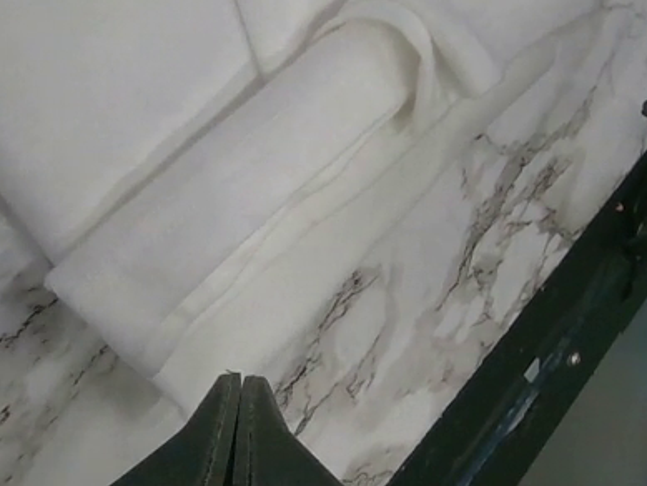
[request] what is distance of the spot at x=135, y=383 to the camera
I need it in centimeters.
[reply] 19
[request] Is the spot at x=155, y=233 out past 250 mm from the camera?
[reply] No
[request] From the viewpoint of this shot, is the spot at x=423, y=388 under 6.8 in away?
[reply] No
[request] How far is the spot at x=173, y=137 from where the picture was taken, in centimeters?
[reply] 18
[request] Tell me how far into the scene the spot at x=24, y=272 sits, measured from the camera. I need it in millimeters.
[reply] 156
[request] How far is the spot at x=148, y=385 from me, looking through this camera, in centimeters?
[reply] 19
